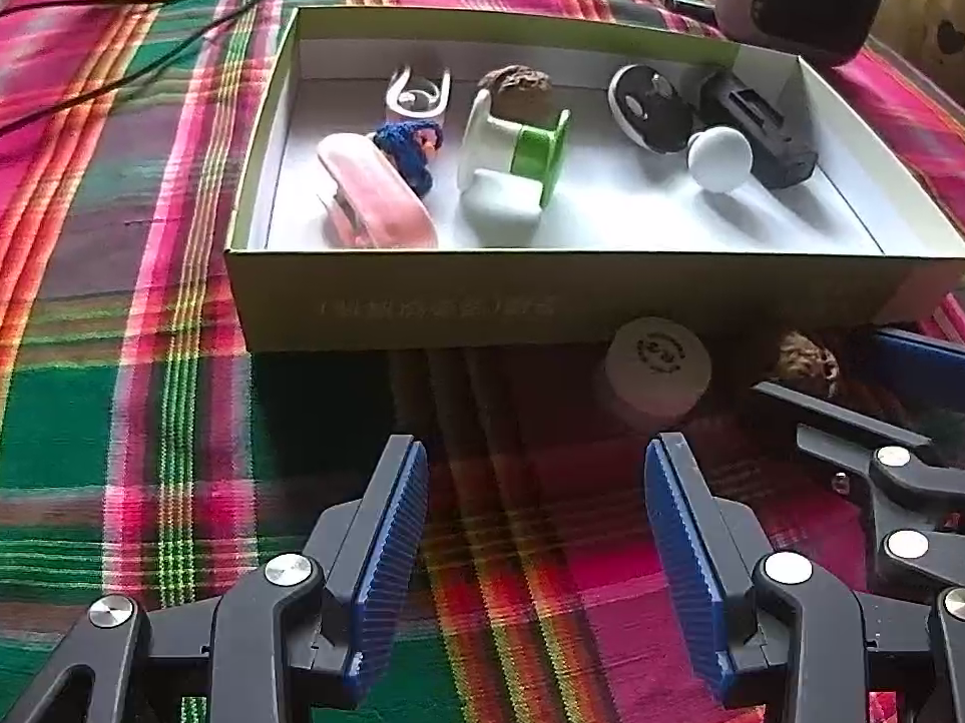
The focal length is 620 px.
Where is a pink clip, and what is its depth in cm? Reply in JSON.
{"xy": [376, 204], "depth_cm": 15.8}
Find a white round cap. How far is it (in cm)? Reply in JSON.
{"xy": [658, 367], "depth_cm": 14.9}
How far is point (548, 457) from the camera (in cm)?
14.7
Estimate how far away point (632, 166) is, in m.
0.235
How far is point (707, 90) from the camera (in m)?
0.262
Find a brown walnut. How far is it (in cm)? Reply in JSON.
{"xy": [809, 362], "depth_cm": 15.0}
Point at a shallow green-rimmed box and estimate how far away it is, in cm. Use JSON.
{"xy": [586, 294], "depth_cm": 15.4}
